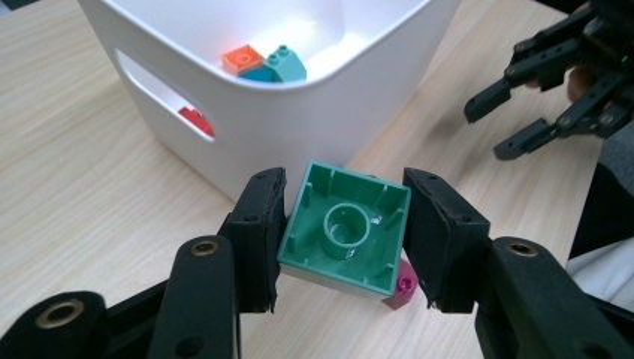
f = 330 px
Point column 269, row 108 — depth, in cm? 13.6 cm.
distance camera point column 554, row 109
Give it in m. 0.358 m.
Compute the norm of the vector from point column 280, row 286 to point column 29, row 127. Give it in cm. 26.1 cm.
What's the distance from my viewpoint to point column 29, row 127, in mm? 281 mm.
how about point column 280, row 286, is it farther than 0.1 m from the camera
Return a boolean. True
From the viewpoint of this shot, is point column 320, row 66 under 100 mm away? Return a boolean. False
